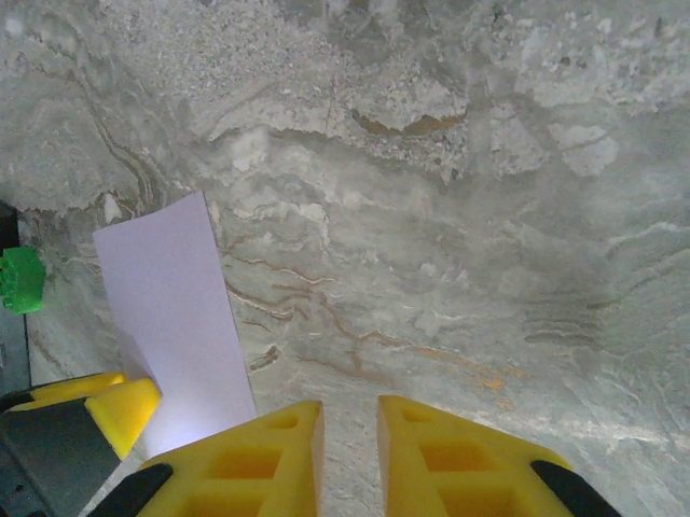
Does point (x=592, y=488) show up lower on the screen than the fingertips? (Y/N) Y
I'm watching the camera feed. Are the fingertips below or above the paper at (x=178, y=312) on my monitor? below
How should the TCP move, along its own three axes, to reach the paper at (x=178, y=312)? left by 9.2 cm, down by 5.3 cm and forward by 12.6 cm
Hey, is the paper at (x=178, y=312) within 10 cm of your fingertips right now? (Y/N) N
